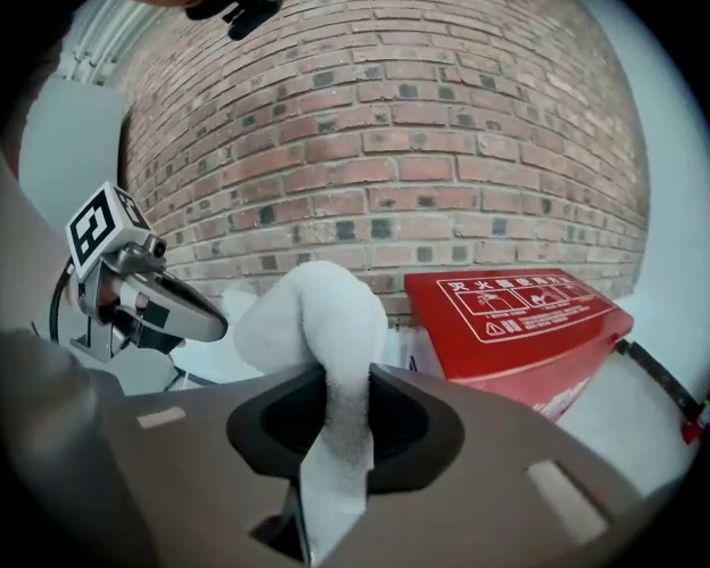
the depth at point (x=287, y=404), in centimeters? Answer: Its depth is about 6.2 cm.
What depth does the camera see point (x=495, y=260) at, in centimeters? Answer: Close to 34.5 cm.
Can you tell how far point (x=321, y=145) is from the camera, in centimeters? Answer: 29.4 cm, roughly.
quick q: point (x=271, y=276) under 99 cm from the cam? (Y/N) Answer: Y
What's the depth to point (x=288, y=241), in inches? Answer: Roughly 14.9 in.
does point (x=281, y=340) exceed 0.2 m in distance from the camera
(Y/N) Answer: N
